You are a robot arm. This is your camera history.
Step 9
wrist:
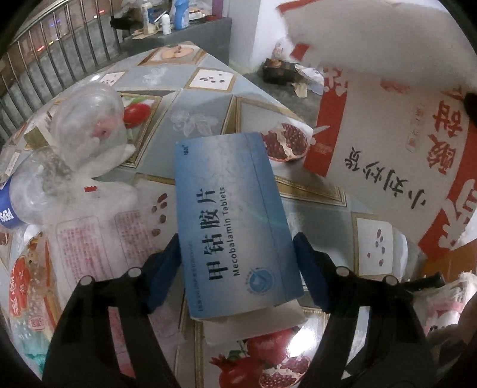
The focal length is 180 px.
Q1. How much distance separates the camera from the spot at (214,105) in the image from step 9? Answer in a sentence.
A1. I'd estimate 20.4 cm.

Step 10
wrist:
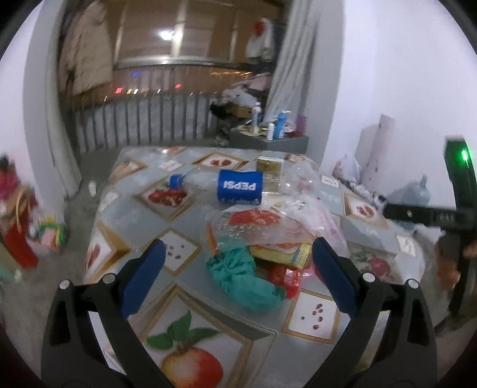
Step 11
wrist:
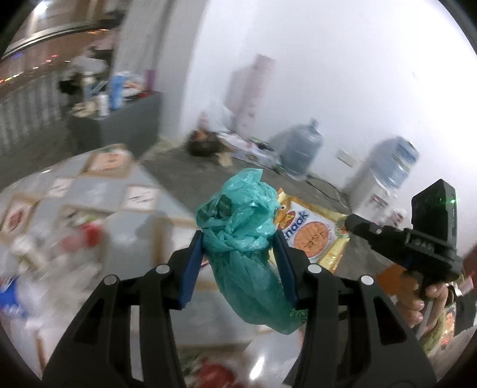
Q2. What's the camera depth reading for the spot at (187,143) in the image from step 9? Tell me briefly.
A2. Approximately 13.2 cm.

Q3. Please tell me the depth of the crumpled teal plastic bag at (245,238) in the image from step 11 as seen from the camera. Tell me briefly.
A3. 10.4 cm, roughly.

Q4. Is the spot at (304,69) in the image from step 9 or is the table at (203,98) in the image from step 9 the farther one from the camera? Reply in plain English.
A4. The spot at (304,69) in the image from step 9, by depth.

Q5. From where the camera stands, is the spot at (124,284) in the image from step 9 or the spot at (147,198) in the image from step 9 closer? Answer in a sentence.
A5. The spot at (124,284) in the image from step 9 is closer to the camera.

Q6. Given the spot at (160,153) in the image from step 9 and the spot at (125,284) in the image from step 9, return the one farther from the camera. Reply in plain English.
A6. The spot at (160,153) in the image from step 9, I'd say.

